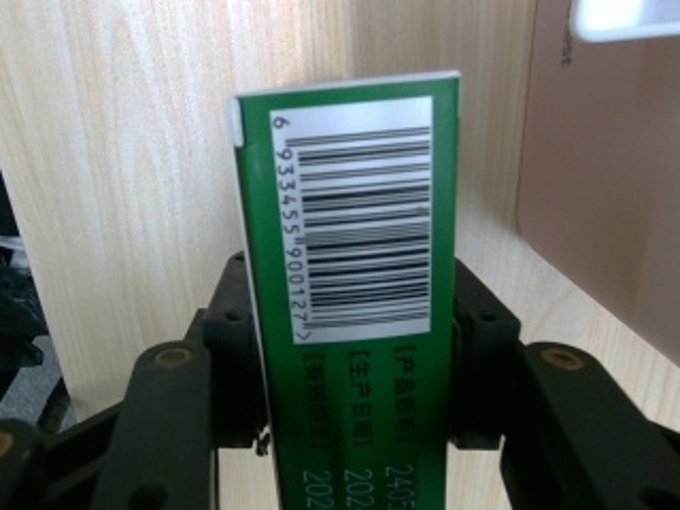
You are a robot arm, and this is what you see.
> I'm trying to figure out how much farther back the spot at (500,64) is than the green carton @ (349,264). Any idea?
It's 4.7 in farther away.
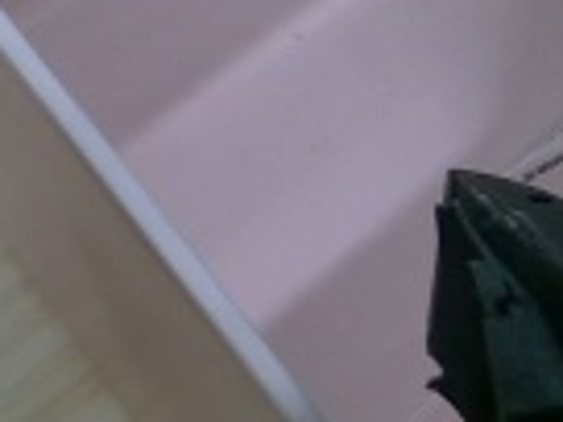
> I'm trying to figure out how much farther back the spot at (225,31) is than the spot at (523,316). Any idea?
It's 5.7 in farther away.
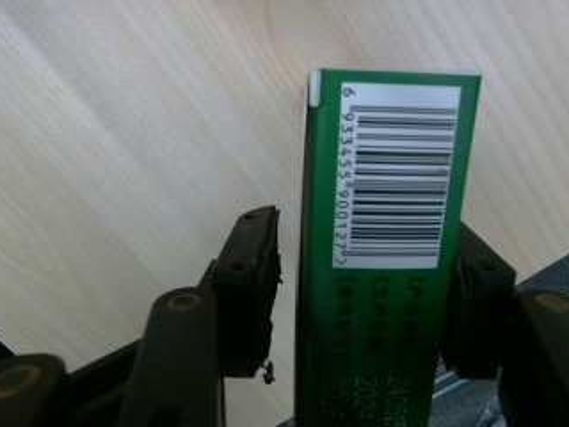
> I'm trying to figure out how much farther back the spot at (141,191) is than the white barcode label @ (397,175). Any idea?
It's 5.8 in farther away.
